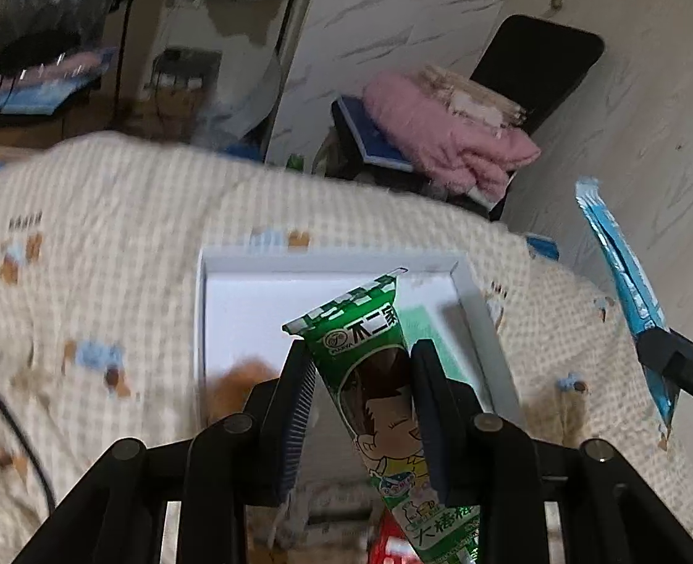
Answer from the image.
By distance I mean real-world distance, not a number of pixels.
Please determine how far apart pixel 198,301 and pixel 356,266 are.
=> 155 mm
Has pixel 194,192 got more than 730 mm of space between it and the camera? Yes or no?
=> no
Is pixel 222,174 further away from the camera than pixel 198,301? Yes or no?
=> yes
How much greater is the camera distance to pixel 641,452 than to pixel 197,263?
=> 56 mm
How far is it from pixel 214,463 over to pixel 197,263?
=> 258 mm
